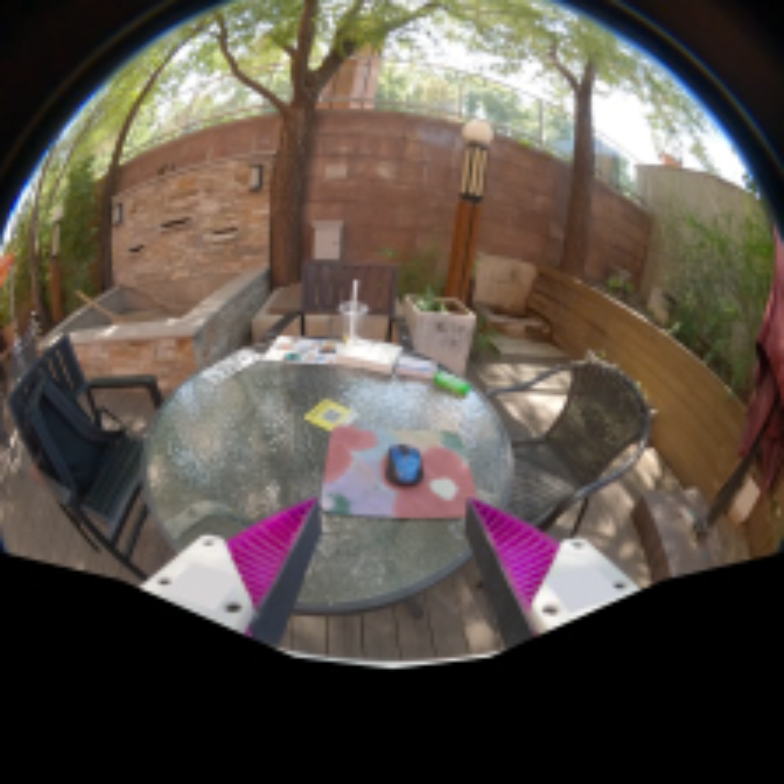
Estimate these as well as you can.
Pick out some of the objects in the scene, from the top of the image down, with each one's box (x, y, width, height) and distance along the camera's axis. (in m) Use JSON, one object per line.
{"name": "lamp post", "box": [444, 119, 50, 185], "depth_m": 1.683}
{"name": "black chair", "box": [259, 259, 154, 91], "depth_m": 1.432}
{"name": "white planter", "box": [402, 294, 74, 80], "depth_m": 2.073}
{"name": "clear plastic cup", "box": [340, 301, 28, 42], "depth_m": 0.855}
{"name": "black chair", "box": [486, 360, 165, 176], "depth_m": 0.920}
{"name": "green object", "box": [434, 371, 35, 25], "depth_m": 0.758}
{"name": "yellow card", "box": [304, 399, 53, 31], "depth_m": 0.627}
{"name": "floral mouse pad", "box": [322, 427, 154, 91], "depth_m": 0.487}
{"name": "blue computer mouse", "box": [385, 444, 39, 42], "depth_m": 0.486}

